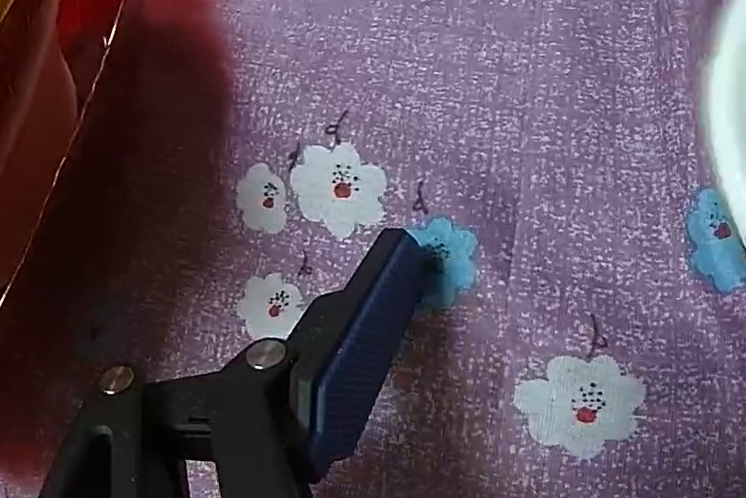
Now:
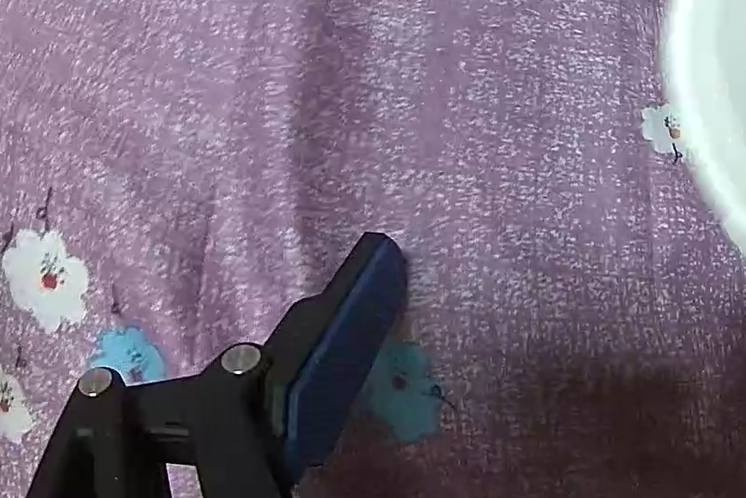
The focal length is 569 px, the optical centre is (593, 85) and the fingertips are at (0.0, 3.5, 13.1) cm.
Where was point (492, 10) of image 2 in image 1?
out of view
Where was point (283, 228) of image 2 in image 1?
[611, 122]
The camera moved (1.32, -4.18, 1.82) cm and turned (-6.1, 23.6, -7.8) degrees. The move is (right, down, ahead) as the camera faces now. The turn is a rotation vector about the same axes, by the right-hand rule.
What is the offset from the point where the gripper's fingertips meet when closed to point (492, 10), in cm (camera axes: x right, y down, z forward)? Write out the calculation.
Same point in image 1: out of view, so can't triangulate
Depth by eye ≈ 16.2 cm
Right of the camera = (x - centre x) * depth / focal length = (492 - 593) * 16.2 / 569 = -2.9 cm
Down from the camera = (y - centre y) * depth / focal length = (10 - 85) * 16.2 / 569 = -2.1 cm
Offset = (right, down, depth) - fingertips = (-2.9, -2.1, 16.2) - (0.0, 3.5, 13.1) = (-2.9, -5.6, 3.1) cm
Would closing now pinch that exact spot? no
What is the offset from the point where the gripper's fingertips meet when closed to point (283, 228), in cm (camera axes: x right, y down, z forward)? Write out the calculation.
Same point in image 1: (611, 122)
Lens distortion: too large to triangulate
Depth by eye ≈ 11.1 cm
Right of the camera ≈ -6.9 cm
Down from the camera ≈ 3.2 cm
Offset = (right, down, depth) - fingertips = (-6.9, 3.2, 11.1) - (0.0, 3.5, 13.1) = (-6.9, -0.3, -2.0) cm
Would closing now pinch that exact spot? no
